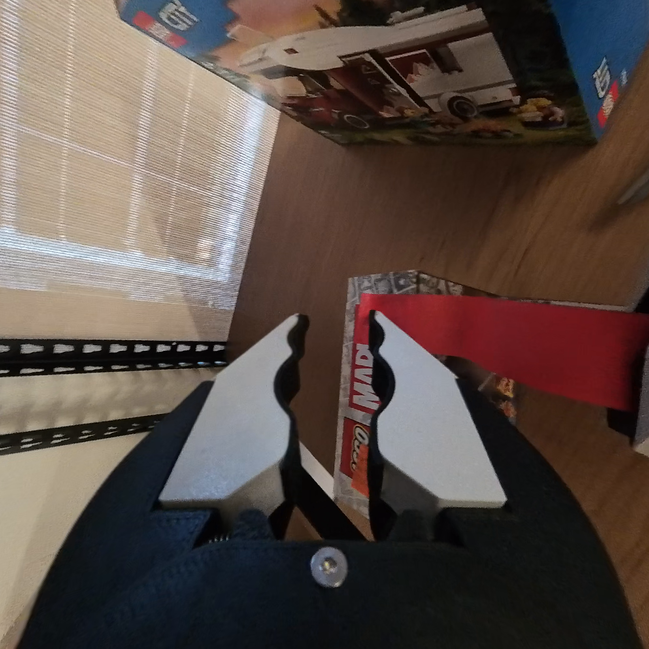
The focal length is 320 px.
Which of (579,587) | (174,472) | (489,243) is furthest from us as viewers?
(489,243)

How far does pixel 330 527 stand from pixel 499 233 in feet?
1.270

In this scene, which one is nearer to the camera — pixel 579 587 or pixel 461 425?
pixel 579 587

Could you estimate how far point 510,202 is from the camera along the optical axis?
0.809ft

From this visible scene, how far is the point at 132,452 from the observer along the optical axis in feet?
0.243

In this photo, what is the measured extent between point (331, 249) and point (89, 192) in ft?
0.955

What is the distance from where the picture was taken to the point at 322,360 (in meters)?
0.392

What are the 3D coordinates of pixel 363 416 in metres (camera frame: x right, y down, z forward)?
(0.020, 0.048, 0.157)

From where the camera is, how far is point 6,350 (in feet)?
1.311

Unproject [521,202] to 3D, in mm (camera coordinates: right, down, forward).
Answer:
(149, -90, 240)

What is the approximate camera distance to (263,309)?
49.8cm

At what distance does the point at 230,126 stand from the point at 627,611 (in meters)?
0.548

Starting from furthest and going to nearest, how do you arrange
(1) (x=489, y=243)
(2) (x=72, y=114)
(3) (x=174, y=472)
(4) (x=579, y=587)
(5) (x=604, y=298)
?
(2) (x=72, y=114) → (1) (x=489, y=243) → (5) (x=604, y=298) → (3) (x=174, y=472) → (4) (x=579, y=587)

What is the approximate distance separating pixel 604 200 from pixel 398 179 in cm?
17.5

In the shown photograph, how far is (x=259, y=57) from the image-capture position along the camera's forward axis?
235mm

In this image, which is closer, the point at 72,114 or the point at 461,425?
the point at 461,425

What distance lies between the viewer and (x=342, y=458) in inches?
6.60

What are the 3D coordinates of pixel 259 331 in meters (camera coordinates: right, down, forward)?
(-0.099, 0.015, 0.501)

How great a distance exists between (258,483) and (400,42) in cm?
21.2

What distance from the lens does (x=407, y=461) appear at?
0.222ft

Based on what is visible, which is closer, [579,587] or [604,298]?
[579,587]

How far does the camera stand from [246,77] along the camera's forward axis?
27.9 cm

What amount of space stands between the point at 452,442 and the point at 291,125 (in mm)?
506
